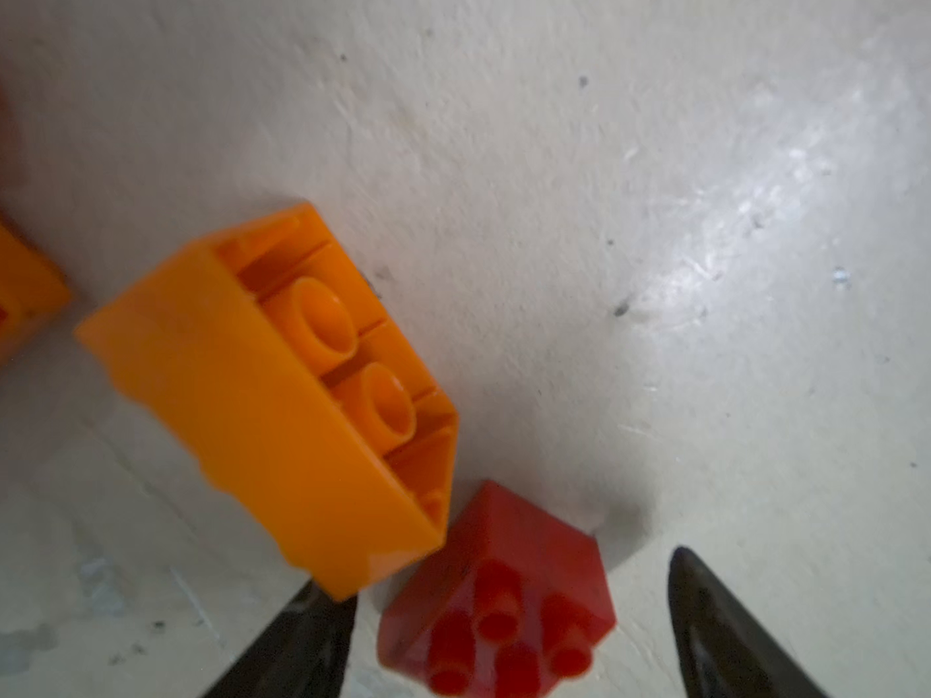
- Treating the image as a 2D array with row 0 at the bottom, is the orange brick @ [272, 399] in a lower-numbered row than the small red brick @ [497, 609]?
- no
- In a mirrored copy of this image, which would be further left, the small red brick @ [497, 609] or the orange brick @ [272, 399]?
- the small red brick
- Between the orange brick @ [272, 399] and the image centre, which has the larger pixel x-coordinate, the centre or the object?
- the centre
- Adding atmospheric haze in post, where far objects fade toward gray, which of the small red brick @ [497, 609] or the orange brick @ [272, 399] would keep more of its original color?
- the orange brick
